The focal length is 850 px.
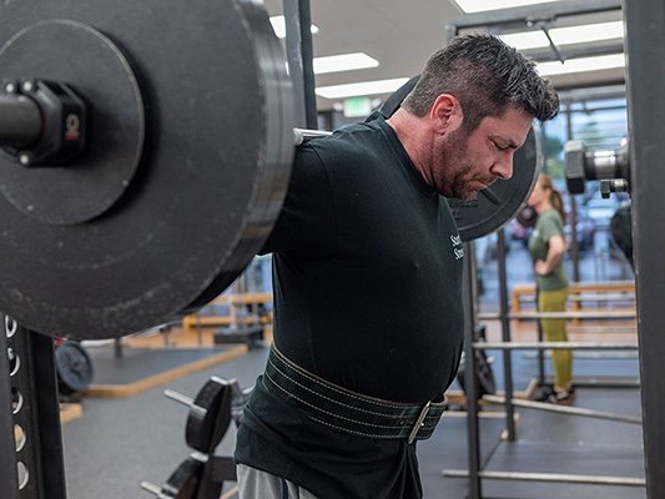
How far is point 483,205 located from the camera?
5.49ft

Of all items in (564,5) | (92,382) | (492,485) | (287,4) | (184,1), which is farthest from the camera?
(92,382)

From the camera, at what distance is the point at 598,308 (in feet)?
29.1

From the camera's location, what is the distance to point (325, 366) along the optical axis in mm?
1133

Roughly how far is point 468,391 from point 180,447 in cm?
212

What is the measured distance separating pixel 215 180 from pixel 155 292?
0.11m

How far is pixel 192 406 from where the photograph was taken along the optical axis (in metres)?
2.87

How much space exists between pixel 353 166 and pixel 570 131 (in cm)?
714

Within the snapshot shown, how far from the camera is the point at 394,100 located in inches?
61.9

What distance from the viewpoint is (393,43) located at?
5.78 metres

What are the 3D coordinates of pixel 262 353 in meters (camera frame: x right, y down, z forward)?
(-0.65, 0.98, 7.95)

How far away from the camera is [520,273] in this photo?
11842 millimetres

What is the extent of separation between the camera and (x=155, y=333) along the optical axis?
9.78 m

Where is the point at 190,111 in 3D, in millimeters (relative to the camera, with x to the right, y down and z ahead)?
(-119, -115, 710)

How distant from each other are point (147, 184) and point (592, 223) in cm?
1153

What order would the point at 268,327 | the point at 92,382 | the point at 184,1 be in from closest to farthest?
the point at 184,1 < the point at 92,382 < the point at 268,327

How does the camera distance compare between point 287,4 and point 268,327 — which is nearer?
point 287,4

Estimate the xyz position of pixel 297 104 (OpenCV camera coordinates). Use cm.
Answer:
(-6, -25, 147)

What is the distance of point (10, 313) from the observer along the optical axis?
0.80 m

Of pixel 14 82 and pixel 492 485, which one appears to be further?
pixel 492 485

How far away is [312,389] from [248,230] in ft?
1.63

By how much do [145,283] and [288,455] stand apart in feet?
1.81

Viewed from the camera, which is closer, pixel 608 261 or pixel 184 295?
pixel 184 295
